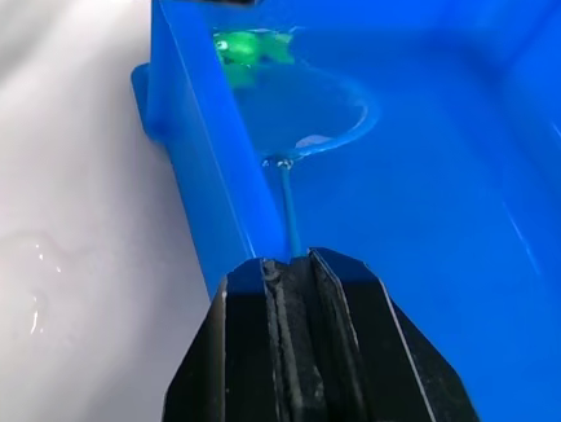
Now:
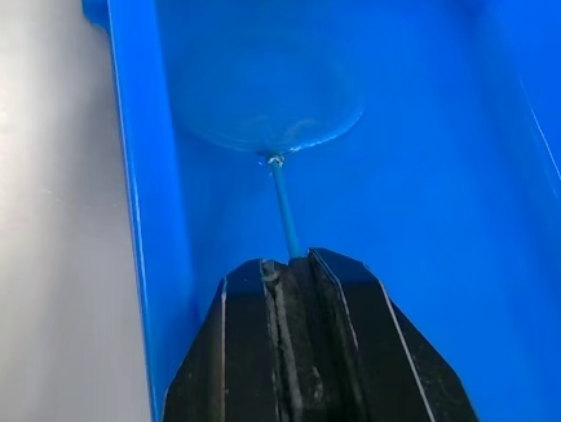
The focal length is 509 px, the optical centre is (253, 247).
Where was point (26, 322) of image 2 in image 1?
out of view
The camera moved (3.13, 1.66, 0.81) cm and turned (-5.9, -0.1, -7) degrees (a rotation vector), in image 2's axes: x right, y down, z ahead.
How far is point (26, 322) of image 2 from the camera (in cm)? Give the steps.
Same point in image 1: out of view, so can't triangulate
Depth: about 16.3 cm
